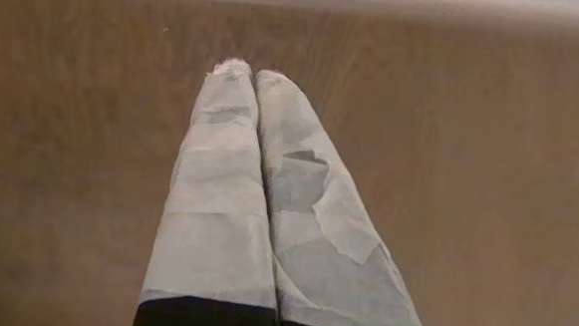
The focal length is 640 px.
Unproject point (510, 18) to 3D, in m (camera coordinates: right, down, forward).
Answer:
(0.328, -0.220, 1.009)

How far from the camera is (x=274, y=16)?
37.43 inches

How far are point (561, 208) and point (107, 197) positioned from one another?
664mm

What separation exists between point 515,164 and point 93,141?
622 millimetres

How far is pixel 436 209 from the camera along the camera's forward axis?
3.181 ft

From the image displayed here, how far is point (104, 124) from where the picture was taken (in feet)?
2.86

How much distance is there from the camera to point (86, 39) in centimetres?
88.1

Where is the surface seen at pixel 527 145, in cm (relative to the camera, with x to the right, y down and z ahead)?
(35.1, -2.9, 101.9)

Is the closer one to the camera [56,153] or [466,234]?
[56,153]

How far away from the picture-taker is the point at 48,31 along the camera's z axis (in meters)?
0.87

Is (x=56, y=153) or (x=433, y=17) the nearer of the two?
(x=56, y=153)

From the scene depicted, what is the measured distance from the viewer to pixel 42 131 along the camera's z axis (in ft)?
2.79

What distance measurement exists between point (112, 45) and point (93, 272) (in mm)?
322

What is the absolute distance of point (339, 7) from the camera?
3.150 ft

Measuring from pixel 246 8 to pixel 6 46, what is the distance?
0.35 m

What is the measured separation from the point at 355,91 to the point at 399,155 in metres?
0.11

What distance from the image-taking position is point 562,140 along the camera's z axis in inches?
40.67

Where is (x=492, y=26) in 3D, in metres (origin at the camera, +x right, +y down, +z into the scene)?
(0.309, -0.213, 1.031)

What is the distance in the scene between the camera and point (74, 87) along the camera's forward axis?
0.87m

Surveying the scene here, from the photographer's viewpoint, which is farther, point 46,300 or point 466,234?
point 466,234

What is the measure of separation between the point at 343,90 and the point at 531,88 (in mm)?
298
